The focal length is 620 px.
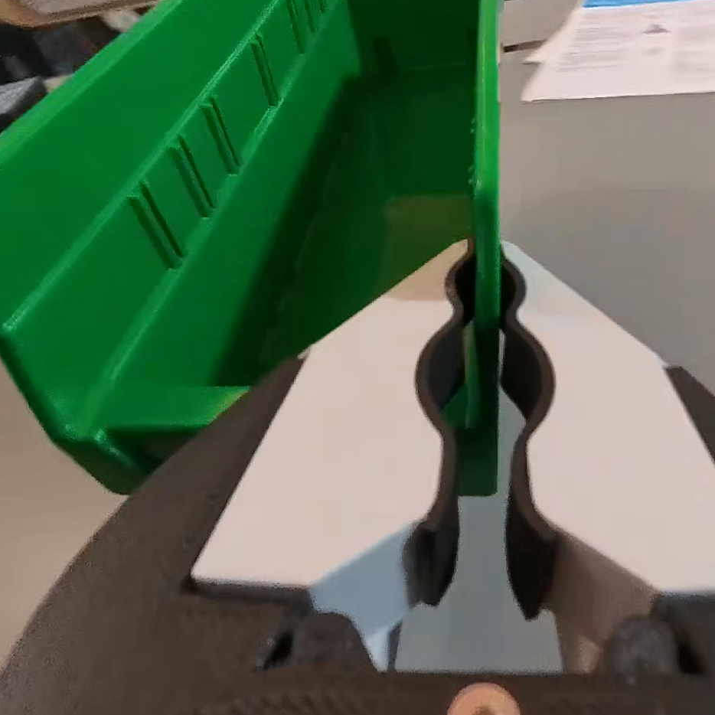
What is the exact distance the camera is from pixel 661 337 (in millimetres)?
253

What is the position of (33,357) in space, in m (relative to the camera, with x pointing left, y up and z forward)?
(0.063, 0.001, 0.144)

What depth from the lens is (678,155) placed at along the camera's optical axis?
34.6cm

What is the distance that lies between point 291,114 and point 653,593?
236 millimetres

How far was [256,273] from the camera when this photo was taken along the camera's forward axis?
0.223 metres

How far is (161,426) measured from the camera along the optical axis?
147 mm

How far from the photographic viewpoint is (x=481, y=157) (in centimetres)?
11.5

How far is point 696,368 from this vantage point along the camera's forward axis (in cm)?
23.7

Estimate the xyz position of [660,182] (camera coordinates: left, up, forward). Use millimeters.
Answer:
(-181, 105, 332)

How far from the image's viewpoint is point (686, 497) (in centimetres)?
6.9

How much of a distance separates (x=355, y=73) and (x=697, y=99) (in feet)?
0.818

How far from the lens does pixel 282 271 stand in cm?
24.0

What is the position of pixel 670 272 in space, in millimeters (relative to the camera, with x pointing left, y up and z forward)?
(-155, 43, 279)

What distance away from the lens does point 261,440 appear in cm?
8.7
